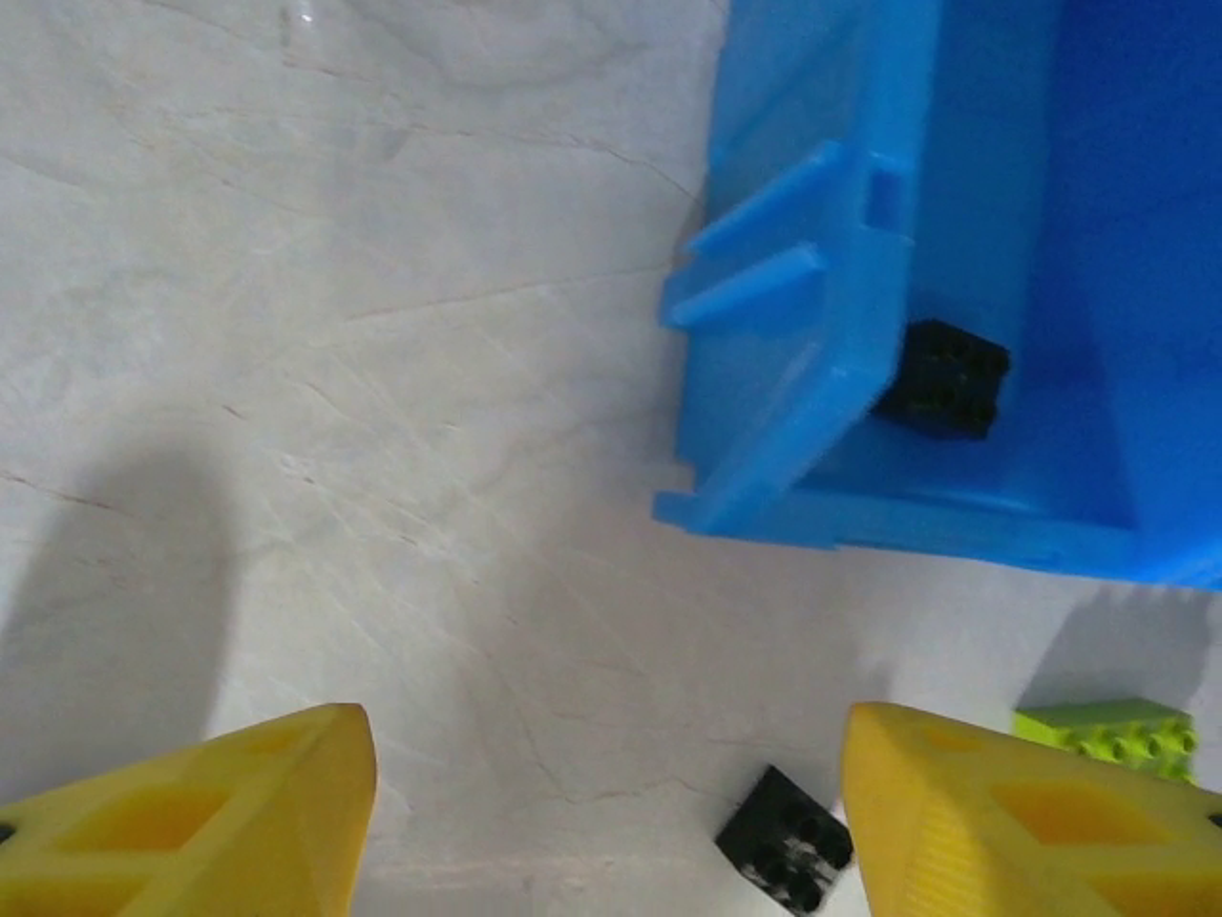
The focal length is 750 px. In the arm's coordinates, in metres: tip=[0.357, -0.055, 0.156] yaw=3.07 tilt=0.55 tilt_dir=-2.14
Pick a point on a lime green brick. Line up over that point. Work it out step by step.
Lime green brick: at (1117, 726)
Spot straight below the gripper: (474, 590)
Error right in the image ≈ 0.226 m
Error up in the image ≈ -0.058 m
Image right, in the arm's axes = (cos(yaw), sin(yaw)) = (cos(3.07), sin(3.07)) = (-0.997, 0.072)
Image up, in the arm's axes = (-sin(yaw), cos(yaw)) = (-0.072, -0.997)
Move = error right · image right + error up · image up = 0.226 · (-0.997, 0.072) + (-0.058) · (-0.072, -0.997) = (-0.221, 0.074) m
New position = tip + move = (0.357, -0.055) + (-0.221, 0.074) = (0.136, 0.019) m
Length of the move = √((-0.221)² + 0.074²) = 0.233 m
Lined up already (within 0.02 m)? 0.233 ≥ 0.02, so no
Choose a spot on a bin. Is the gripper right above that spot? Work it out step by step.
Bin: at (802, 365)
Spot straight below the gripper: (474, 590)
Error right in the image ≈ 0.049 m
Error up in the image ≈ 0.054 m
Image right, in the arm's axes = (cos(yaw), sin(yaw)) = (cos(3.07), sin(3.07)) = (-0.997, 0.072)
Image up, in the arm's axes = (-sin(yaw), cos(yaw)) = (-0.072, -0.997)
Move = error right · image right + error up · image up = 0.049 · (-0.997, 0.072) + 0.054 · (-0.072, -0.997) = (-0.053, -0.050) m
New position = tip + move = (0.357, -0.055) + (-0.053, -0.050) = (0.304, -0.105) m
Length of the move = √((-0.053)² + (-0.050)²) = 0.073 m
Lined up (within 0.02 m)? 0.073 ≥ 0.02, so no
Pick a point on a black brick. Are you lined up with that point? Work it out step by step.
Black brick: at (949, 375)
Spot straight below the gripper: (474, 590)
Error right in the image ≈ 0.148 m
Error up in the image ≈ 0.065 m
Image right, in the arm's axes = (cos(yaw), sin(yaw)) = (cos(3.07), sin(3.07)) = (-0.997, 0.072)
Image up, in the arm's axes = (-sin(yaw), cos(yaw)) = (-0.072, -0.997)
Move = error right · image right + error up · image up = 0.148 · (-0.997, 0.072) + 0.065 · (-0.072, -0.997) = (-0.152, -0.054) m
New position = tip + move = (0.357, -0.055) + (-0.152, -0.054) = (0.205, -0.109) m
Length of the move = √((-0.152)² + (-0.054)²) = 0.161 m
Lined up (within 0.02 m)? 0.161 ≥ 0.02, so no
